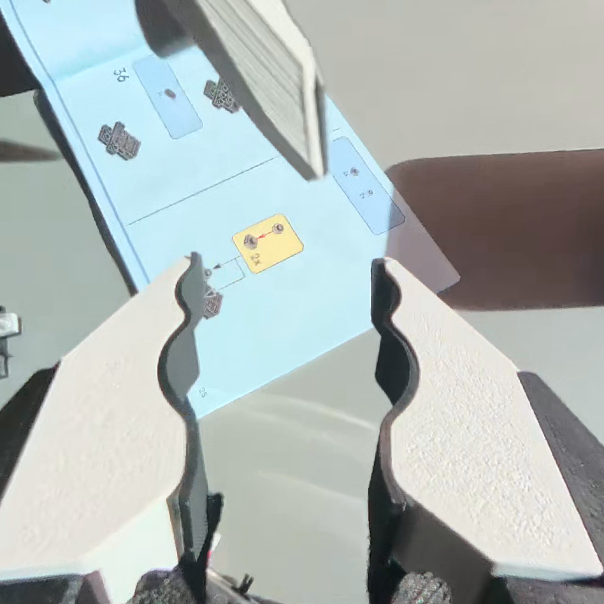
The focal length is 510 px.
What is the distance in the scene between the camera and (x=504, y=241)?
0.231 meters

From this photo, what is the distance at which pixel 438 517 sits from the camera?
68mm

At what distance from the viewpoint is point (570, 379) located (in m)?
0.207

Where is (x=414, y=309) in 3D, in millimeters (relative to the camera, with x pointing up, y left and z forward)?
(-2, -24, 111)

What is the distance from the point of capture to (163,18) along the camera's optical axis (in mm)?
133

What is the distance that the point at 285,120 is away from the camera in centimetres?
11.7

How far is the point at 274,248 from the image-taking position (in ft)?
0.756

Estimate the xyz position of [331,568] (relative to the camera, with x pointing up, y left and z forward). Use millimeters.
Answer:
(-96, -11, 182)

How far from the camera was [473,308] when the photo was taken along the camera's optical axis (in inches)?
8.62

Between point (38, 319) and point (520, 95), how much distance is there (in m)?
0.254

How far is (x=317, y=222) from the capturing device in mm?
236

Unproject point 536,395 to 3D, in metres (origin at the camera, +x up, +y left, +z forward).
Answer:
(-0.016, -0.041, 0.090)

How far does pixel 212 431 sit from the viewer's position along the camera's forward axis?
0.660 feet
